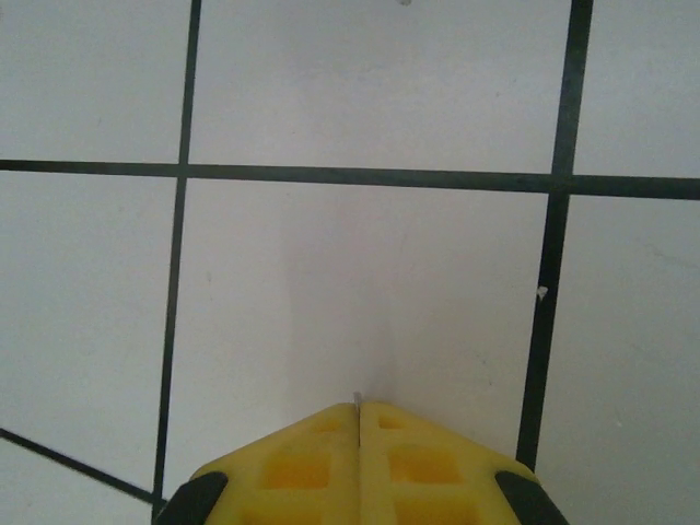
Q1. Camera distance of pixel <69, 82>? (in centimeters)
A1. ~14.4 centimeters

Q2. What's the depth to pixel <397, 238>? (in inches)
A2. ~3.9 inches

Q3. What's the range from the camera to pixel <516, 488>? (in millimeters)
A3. ~59 millimeters

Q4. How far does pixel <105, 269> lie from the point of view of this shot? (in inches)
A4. ~5.4 inches

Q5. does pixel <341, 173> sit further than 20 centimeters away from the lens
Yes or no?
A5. no

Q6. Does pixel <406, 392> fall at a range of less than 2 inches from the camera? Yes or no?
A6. no

